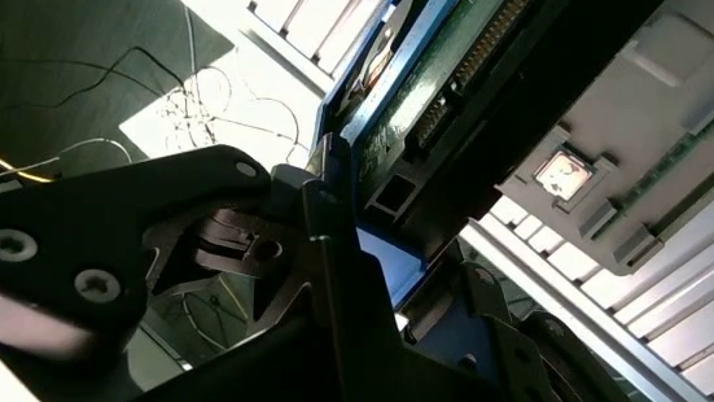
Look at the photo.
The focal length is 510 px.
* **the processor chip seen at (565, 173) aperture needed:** 3.5 centimeters.
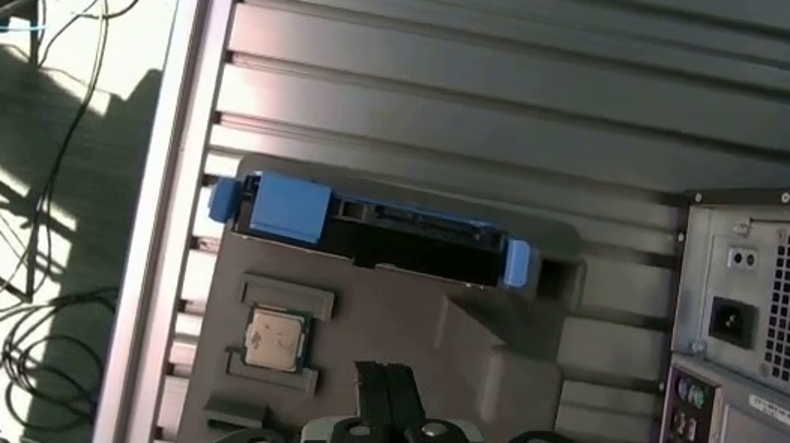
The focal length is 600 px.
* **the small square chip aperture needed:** 3.5 centimeters.
